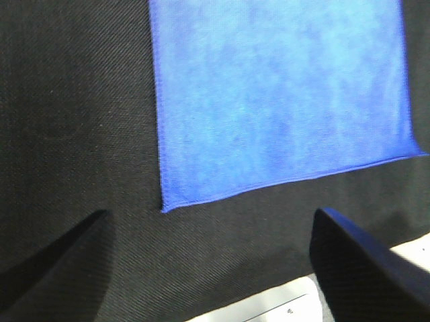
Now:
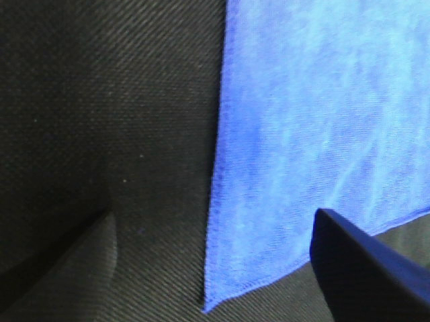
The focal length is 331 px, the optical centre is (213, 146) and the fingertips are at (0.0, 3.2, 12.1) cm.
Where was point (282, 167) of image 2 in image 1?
[208, 123]
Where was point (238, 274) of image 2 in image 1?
[186, 192]
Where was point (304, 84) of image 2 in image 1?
[214, 70]
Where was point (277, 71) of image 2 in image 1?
[191, 63]
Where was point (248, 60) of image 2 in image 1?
[169, 56]
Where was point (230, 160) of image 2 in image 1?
[168, 116]
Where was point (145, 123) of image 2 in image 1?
[110, 94]
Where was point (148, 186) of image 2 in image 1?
[116, 130]
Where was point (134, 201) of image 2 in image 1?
[108, 138]
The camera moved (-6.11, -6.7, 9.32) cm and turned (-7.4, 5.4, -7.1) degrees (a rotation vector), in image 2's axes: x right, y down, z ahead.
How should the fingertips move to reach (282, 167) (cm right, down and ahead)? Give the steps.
Match in image 1: (208, 123)
Lens distortion: small
Without the rotation = (208, 123) rotated by (7.4, -5.4, 7.1) degrees = (182, 77)
Parallax in x = 182 - 282 = -100 px
Pixels from centre = 182 - 213 = -31 px
Depth = (focal length · move right - pixels from centre · move ahead) / parallax = (331 · (-6.11) - (-31) · 9.32) / (-100) = (-2022.41 - (-288.92)) / (-100) = -1733.49 / (-100) = 17.3 cm
Right of the camera = (x - centre x) · depth / focal length = (282 - 213) · 17.3 / 331 = 3.6 cm
Down from the camera = (y - centre y) · depth / focal length = (167 - 146) · 17.3 / 331 = 1.1 cm
From the fingertips = (right, down, depth) - fingertips = (3.6, 1.1, 17.3) - (0.0, 3.2, 12.1) = (3.6, -2.1, 5.2) cm
Is that point where the fingertips would close? no
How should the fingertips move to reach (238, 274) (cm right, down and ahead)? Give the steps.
Match in image 1: (186, 192)
Lens distortion: small
Without the rotation = (186, 192) rotated by (7.4, -5.4, 7.1) degrees = (152, 144)
Parallax in y = 144 - 274 = -130 px
Pixels from centre = 144 - 146 = -2 px
Depth = (focal length · move down - pixels from centre · move ahead) / parallax = (331 · (-6.7) - (-2) · 9.32) / (-130) = (-2217.7 - (-18.64)) / (-130) = -2199.06 / (-130) = 16.9 cm
Right of the camera = (x - centre x) · depth / focal length = (238 - 213) · 16.9 / 331 = 1.3 cm
Down from the camera = (y - centre y) · depth / focal length = (274 - 146) · 16.9 / 331 = 6.5 cm
From the fingertips = (right, down, depth) - fingertips = (1.3, 6.5, 16.9) - (0.0, 3.2, 12.1) = (1.3, 3.3, 4.8) cm
Is that point where the fingertips would close? no
